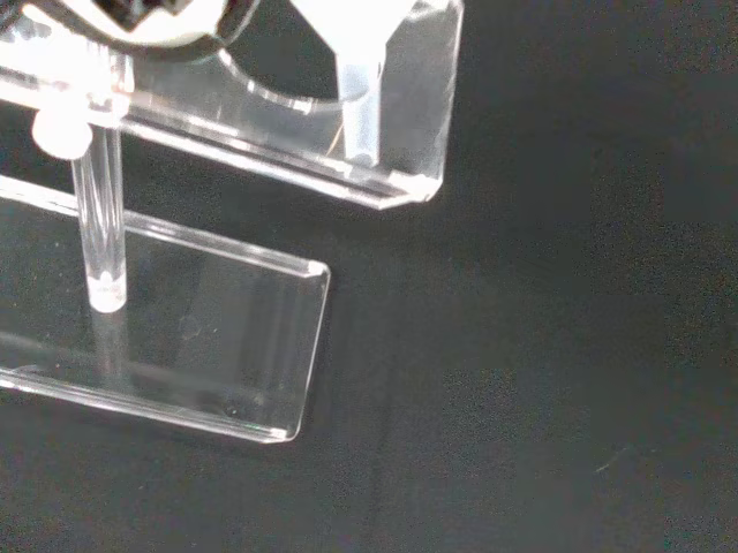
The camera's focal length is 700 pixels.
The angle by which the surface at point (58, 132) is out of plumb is 20 degrees.
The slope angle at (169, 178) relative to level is 0 degrees.
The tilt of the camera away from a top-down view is 33 degrees.
